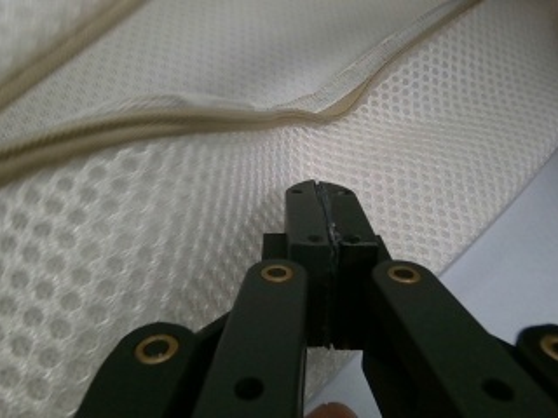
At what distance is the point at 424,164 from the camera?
5.25 inches

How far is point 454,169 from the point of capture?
133mm

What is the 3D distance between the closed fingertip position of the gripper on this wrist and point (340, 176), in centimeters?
2.4

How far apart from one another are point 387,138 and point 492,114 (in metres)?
0.050

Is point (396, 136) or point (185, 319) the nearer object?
point (185, 319)

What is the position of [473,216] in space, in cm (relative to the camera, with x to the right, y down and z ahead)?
(6.7, 0.3, 13.0)

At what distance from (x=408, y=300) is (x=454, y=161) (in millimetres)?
88

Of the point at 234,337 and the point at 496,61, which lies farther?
the point at 496,61

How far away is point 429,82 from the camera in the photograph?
155mm

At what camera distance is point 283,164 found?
0.127m

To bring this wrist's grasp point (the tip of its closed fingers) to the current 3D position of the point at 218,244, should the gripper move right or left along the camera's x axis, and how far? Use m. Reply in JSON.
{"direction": "left", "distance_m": 0.026}

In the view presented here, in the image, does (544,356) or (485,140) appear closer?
(544,356)

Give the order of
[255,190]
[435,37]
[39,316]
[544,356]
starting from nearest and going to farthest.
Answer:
[544,356], [39,316], [255,190], [435,37]

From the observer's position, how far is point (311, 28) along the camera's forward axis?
0.540ft

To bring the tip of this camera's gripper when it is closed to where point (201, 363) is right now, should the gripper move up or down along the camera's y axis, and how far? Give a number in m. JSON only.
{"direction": "down", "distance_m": 0.023}

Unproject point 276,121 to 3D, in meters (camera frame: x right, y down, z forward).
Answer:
(-0.001, -0.031, 0.131)

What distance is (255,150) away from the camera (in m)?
0.123

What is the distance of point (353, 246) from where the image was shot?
80mm

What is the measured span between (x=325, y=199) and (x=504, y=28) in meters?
0.139

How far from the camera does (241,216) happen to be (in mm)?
112

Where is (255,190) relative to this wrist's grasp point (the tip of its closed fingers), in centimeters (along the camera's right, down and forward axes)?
(-1.7, -0.8, 0.7)

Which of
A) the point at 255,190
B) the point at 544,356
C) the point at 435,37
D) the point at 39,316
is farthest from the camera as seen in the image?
the point at 435,37

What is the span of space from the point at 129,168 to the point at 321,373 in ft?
0.226

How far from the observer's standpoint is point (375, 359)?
0.074 meters

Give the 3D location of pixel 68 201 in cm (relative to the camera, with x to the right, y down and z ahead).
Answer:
(-4.9, -0.2, 8.8)

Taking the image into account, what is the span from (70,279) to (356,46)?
0.143 meters

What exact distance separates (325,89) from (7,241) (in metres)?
0.115
